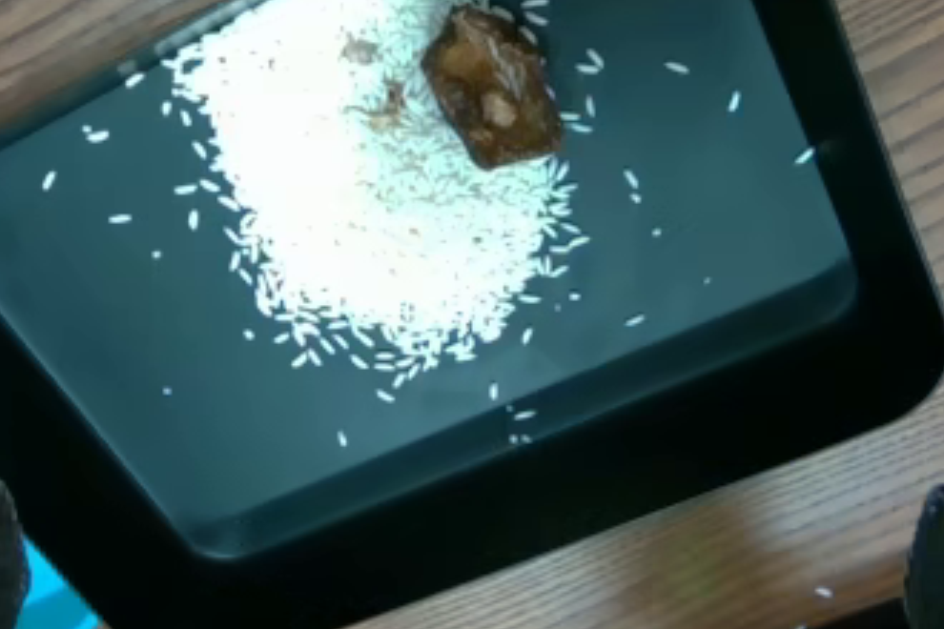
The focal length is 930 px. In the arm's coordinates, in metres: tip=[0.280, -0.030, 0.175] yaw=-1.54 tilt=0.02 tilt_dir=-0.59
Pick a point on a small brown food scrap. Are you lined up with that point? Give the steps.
Small brown food scrap: pixel (484, 67)
Spot straight below the gripper: (459, 80)
Gap right in the picture ≈ 0.007 m
Gap up in the picture ≈ 0.003 m
Picture right, in the arm's axes = (cos(yaw), sin(yaw)) = (cos(-1.54), sin(-1.54)) = (0.031, -1.000)
Picture up, in the arm's axes = (-sin(yaw), cos(yaw)) = (1.000, 0.031)
Move = gap right · picture right + gap up · picture up = 0.007 · (0.031, -1.000) + 0.003 · (1.000, 0.031) = (0.003, -0.007) m
Target = tip + move = (0.280, -0.030) + (0.003, -0.007) = (0.283, -0.037) m
Distance to move = √(0.003² + (-0.007)²) = 0.008 m
Lined up (within 0.02 m)? 0.008 < 0.02, so yes
